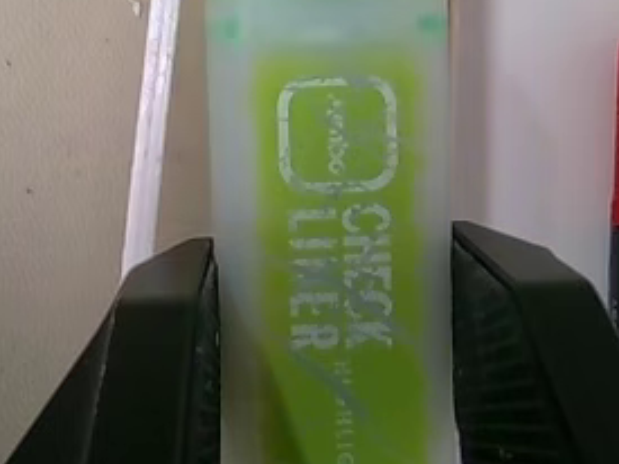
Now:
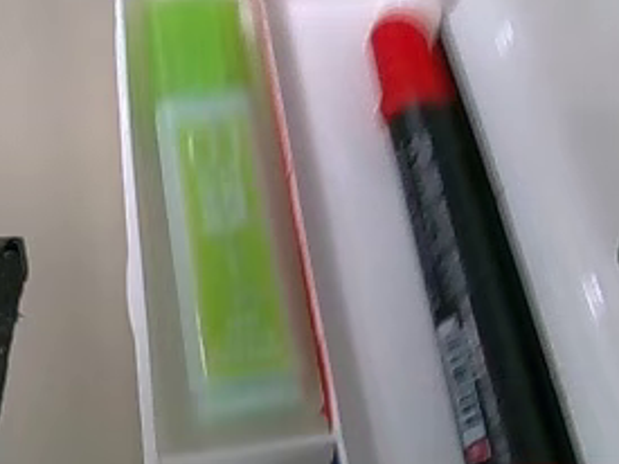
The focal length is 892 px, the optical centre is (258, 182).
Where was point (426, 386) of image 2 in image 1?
out of view
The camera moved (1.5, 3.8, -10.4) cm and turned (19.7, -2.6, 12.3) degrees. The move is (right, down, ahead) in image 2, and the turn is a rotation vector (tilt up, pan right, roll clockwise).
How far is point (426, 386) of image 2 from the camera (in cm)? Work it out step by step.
In image 1: out of view, so can't triangulate
Estimated depth ≈ 18.6 cm
